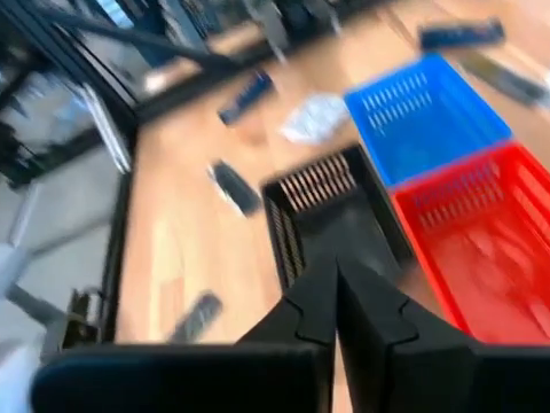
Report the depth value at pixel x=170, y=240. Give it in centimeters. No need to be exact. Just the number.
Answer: 49
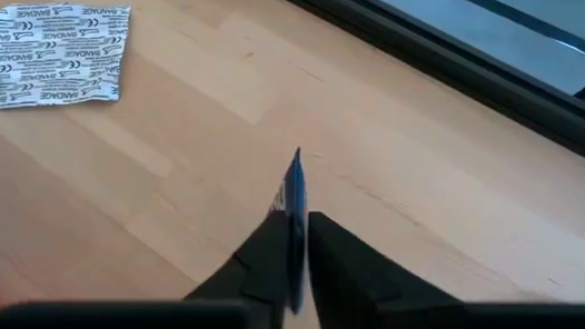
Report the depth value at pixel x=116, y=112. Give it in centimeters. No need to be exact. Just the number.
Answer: 22
